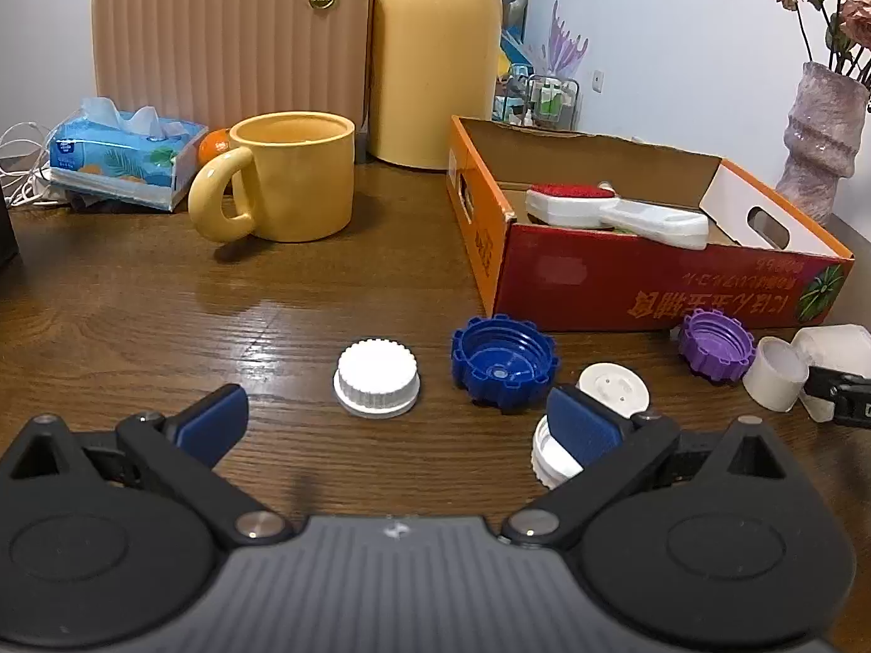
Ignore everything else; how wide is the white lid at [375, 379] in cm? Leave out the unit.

4.0

